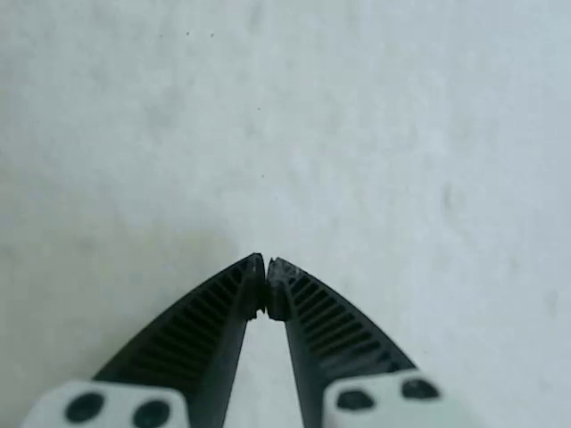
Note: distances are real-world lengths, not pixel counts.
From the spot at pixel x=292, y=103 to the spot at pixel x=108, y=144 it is 8.2 cm.
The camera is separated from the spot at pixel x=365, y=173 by 19.4 cm.
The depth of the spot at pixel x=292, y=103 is 18.9 cm.
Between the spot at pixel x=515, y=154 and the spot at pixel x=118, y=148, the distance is 20.2 cm.
